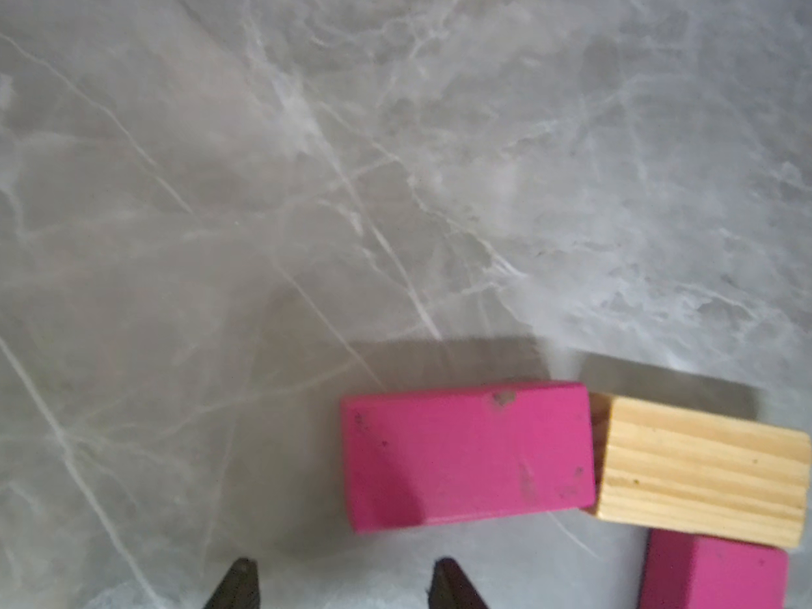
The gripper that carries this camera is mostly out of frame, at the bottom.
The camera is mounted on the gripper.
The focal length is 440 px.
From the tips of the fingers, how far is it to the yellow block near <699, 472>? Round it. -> It measures 0.09 meters.
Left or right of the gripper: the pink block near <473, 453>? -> I'm going with right.
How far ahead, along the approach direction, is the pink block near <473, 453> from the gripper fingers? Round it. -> Roughly 0.02 meters.
